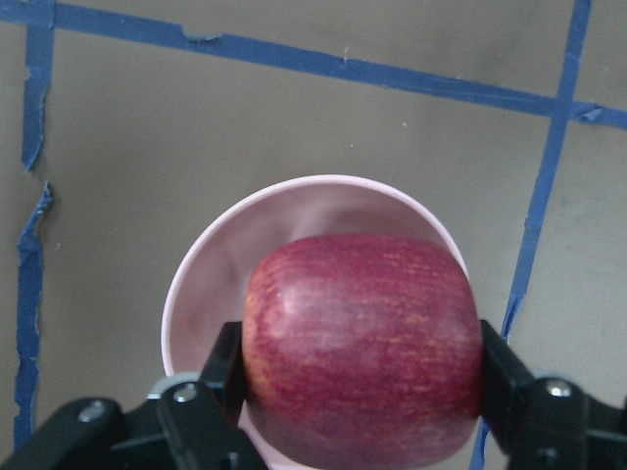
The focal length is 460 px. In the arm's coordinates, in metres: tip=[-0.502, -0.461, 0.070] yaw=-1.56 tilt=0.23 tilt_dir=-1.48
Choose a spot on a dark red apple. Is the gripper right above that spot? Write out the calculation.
Dark red apple: pixel (362, 347)
Going straight down, the gripper lands at: (354, 344)
Gap right in the image: about -0.007 m
Gap up in the image: about 0.014 m
Image right, in the arm's axes = (cos(yaw), sin(yaw)) = (cos(-1.56), sin(-1.56)) = (0.011, -1.000)
Image up, in the arm's axes = (-sin(yaw), cos(yaw)) = (1.000, 0.011)
Move = gap right * image right + gap up * image up = -0.007 * (0.011, -1.000) + 0.014 * (1.000, 0.011) = (0.014, 0.007) m
Goal = tip + move = (-0.502, -0.461) + (0.014, 0.007) = (-0.488, -0.454) m
Length of the move = sqrt(0.014^2 + 0.007^2) = 0.016 m
Lined up (within 0.02 m)? 0.016 < 0.02, so yes
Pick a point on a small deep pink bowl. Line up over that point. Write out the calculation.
Small deep pink bowl: pixel (320, 205)
Going straight down, the gripper lands at: (354, 344)
Gap right in the image: about -0.003 m
Gap up in the image: about 0.044 m
Image right, in the arm's axes = (cos(yaw), sin(yaw)) = (cos(-1.56), sin(-1.56)) = (0.011, -1.000)
Image up, in the arm's axes = (-sin(yaw), cos(yaw)) = (1.000, 0.011)
Move = gap right * image right + gap up * image up = -0.003 * (0.011, -1.000) + 0.044 * (1.000, 0.011) = (0.044, 0.003) m
Goal = tip + move = (-0.502, -0.461) + (0.044, 0.003) = (-0.458, -0.458) m
Length of the move = sqrt(0.044^2 + 0.003^2) = 0.044 m
Lined up before moving (within 0.02 m)? 0.044 >= 0.02, so no
